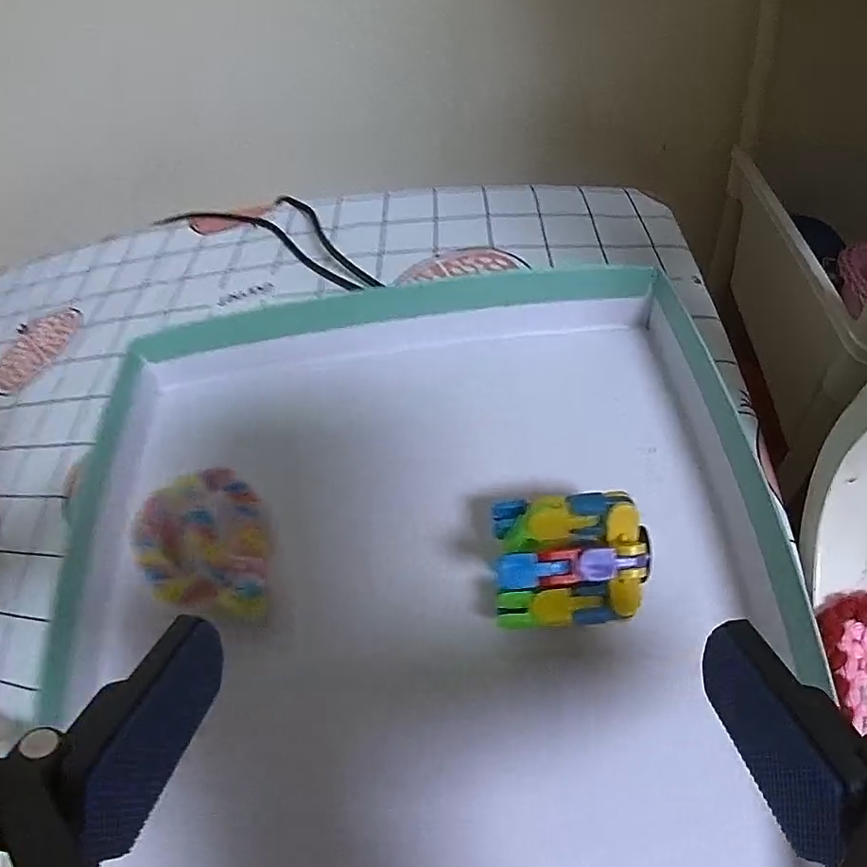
**Question:** Give a pixel on the multicoloured block toy, and its distance along the optical axis in cm. Format: JSON
**Answer:** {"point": [566, 560], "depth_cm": 14.5}

